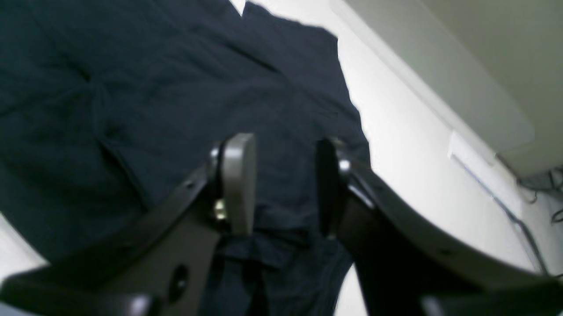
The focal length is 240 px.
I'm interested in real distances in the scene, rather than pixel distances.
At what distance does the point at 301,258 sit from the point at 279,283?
37mm

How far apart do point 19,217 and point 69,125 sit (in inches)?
3.32

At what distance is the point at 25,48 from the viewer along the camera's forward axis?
0.23 metres

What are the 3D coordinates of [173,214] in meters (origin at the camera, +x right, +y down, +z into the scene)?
(-0.031, 0.016, 0.070)

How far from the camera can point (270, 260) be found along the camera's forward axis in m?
0.25

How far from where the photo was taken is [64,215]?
7.69 inches

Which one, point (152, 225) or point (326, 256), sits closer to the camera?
point (152, 225)

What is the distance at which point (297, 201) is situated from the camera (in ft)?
0.97

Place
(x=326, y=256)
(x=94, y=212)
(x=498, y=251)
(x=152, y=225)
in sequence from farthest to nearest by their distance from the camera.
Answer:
1. (x=498, y=251)
2. (x=326, y=256)
3. (x=94, y=212)
4. (x=152, y=225)

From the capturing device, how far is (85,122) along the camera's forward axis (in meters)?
0.23

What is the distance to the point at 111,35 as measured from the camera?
26.9cm

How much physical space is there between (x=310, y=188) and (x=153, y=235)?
0.853 ft

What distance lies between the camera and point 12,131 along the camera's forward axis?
19.9cm

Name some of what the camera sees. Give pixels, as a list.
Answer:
- T-shirt [154,87]

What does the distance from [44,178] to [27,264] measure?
6.6 cm

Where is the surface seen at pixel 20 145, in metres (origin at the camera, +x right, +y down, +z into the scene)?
(-0.218, -0.010, 0.197)

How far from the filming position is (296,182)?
30.5cm

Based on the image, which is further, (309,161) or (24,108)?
(309,161)
